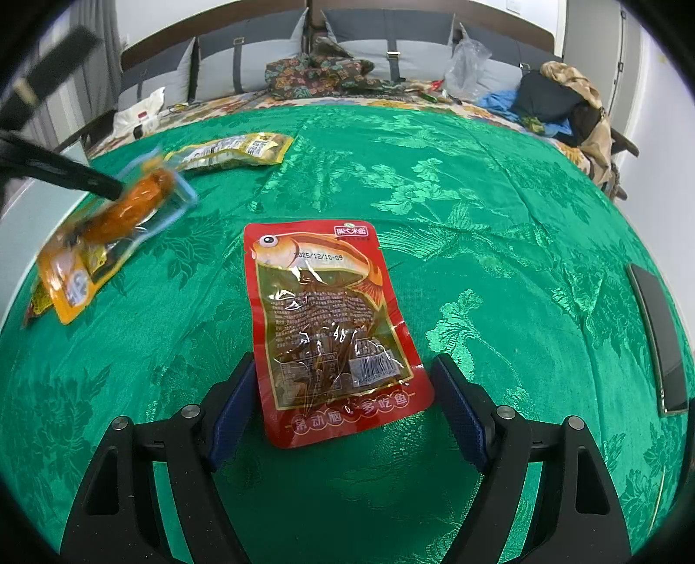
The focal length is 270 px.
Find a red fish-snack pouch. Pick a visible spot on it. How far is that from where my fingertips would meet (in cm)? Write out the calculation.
Where the fingertips would meet: at (346, 361), depth ≈ 12.9 cm
Red fish-snack pouch: at (339, 365), depth ≈ 11.4 cm
Forward = object depth − fingertip depth = 11.4 − 12.9 = -1.5 cm
Right of the fingertips ≈ -0.4 cm
Down from the fingertips ≈ -0.3 cm
Straight-line distance = √(forward² + right² + down²) = √((-1.5)² + (-0.4)² + (-0.3)²) = 1.6 cm
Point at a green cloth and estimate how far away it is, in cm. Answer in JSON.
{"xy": [508, 255], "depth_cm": 16.7}
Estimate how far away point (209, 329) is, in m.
0.135
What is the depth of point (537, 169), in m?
0.277
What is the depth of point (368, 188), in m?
0.218
